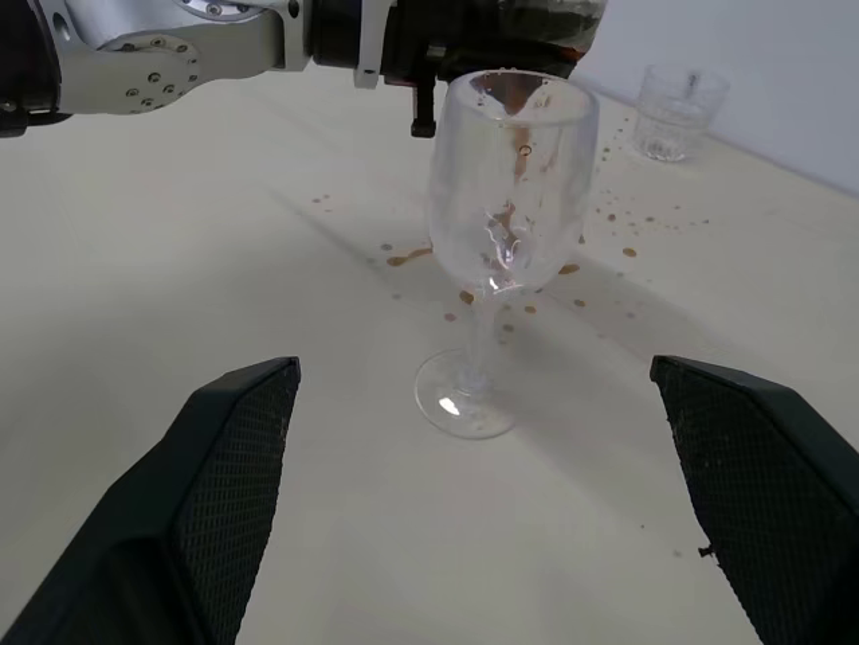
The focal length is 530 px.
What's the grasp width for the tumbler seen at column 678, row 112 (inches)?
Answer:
I'd estimate 3.0 in.
